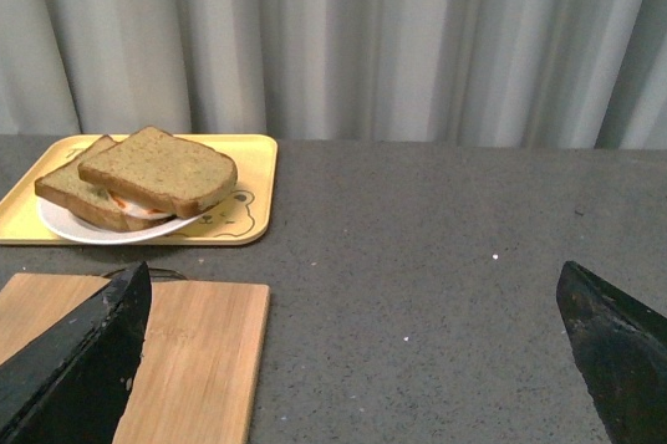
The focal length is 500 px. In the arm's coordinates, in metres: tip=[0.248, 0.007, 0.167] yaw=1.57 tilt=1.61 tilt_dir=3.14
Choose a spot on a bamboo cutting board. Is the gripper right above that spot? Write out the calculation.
Bamboo cutting board: pixel (183, 356)
Spot straight below the gripper: below the picture
Gap right in the picture ≈ -0.107 m
Gap up in the picture ≈ 0.187 m
Picture right, in the arm's axes = (cos(yaw), sin(yaw)) = (cos(1.57), sin(1.57)) = (0.001, 1.000)
Picture up, in the arm's axes = (-sin(yaw), cos(yaw)) = (-1.000, 0.001)
Move = gap right · picture right + gap up · picture up = -0.107 · (0.001, 1.000) + 0.187 · (-1.000, 0.001) = (-0.187, -0.107) m
New position = tip + move = (0.248, 0.007) + (-0.187, -0.107) = (0.061, -0.100) m
Distance to move = √((-0.187)² + (-0.107)²) = 0.215 m
Lined up (within 0.02 m)? 0.215 ≥ 0.02, so no
